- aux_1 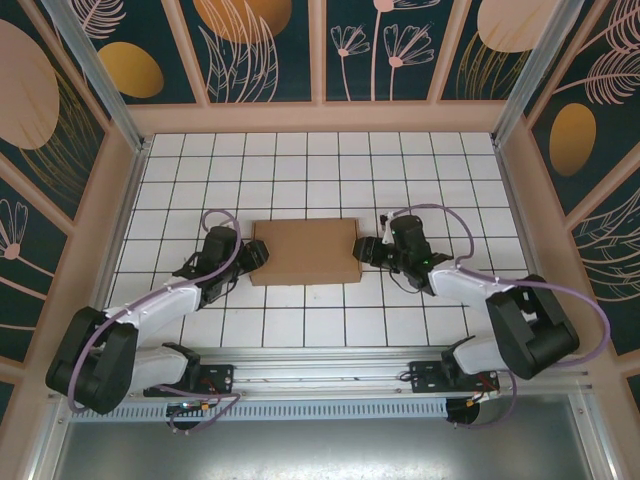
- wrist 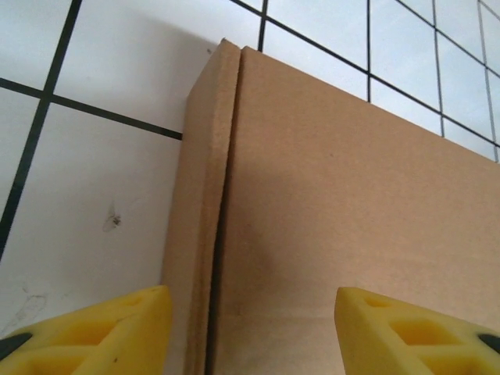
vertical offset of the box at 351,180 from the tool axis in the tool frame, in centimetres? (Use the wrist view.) Up by 1.6 cm
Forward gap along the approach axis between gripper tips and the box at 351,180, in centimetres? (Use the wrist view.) 5.5 cm
